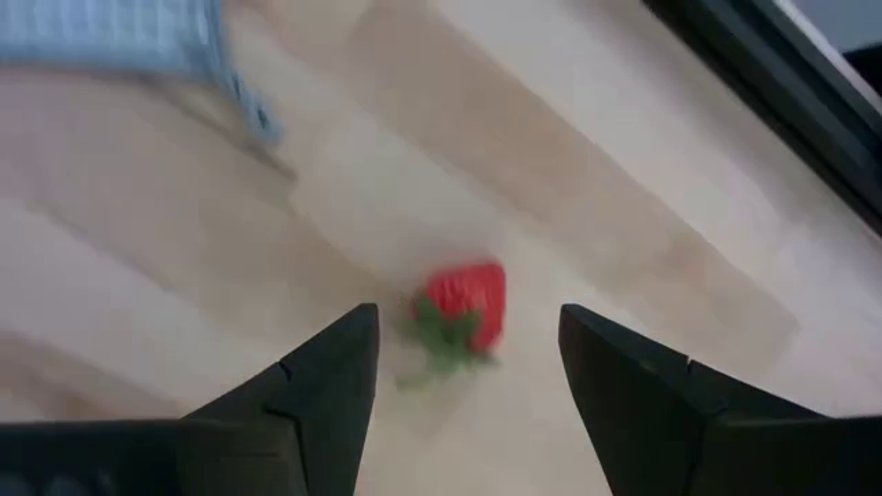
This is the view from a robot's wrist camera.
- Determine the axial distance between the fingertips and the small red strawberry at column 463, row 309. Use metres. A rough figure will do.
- Roughly 0.05 metres ahead of the tips.
